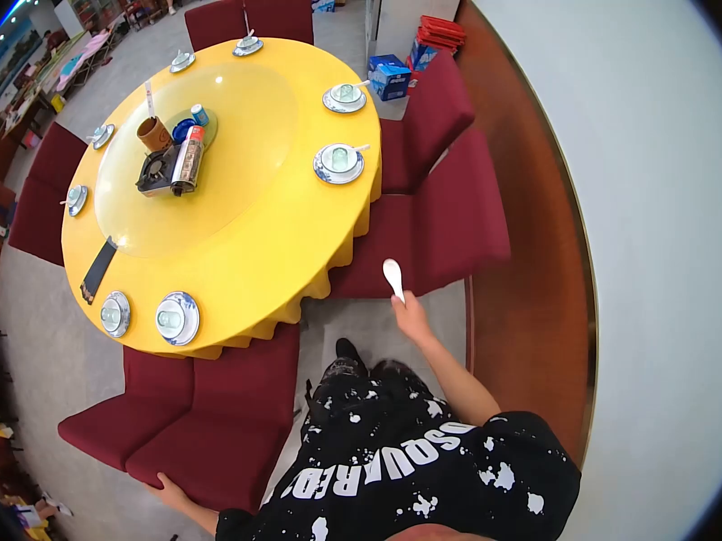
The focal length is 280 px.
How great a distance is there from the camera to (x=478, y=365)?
1.323 m

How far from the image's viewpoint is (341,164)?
32.34 inches

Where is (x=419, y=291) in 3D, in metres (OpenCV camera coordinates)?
(0.228, 0.081, 1.073)

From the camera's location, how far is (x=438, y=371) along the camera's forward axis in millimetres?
509

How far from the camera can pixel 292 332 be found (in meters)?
1.004

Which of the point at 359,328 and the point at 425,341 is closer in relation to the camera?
the point at 425,341

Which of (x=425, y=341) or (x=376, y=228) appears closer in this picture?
(x=425, y=341)

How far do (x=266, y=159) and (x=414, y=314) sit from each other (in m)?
0.685

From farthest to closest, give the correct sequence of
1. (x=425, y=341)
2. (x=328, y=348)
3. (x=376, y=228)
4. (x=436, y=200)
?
(x=328, y=348)
(x=376, y=228)
(x=436, y=200)
(x=425, y=341)

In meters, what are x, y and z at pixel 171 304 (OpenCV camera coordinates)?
(-0.559, 0.102, 0.683)

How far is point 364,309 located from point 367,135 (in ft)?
3.004

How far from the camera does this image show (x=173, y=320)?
67.8 cm

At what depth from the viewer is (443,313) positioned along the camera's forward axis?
5.305 feet

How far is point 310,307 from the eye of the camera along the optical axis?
1475 millimetres

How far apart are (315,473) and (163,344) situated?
0.687 metres

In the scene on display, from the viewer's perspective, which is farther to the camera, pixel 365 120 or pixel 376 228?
pixel 376 228

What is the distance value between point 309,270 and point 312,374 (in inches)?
34.35

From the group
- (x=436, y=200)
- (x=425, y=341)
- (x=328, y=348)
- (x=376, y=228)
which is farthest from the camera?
(x=328, y=348)

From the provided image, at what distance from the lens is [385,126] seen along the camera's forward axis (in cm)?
129.3

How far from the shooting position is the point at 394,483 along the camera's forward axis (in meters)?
0.214

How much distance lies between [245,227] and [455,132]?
2.465 ft

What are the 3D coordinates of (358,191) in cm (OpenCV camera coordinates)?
(-0.8, -24.1, 83.6)

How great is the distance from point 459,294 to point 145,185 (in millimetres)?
1657
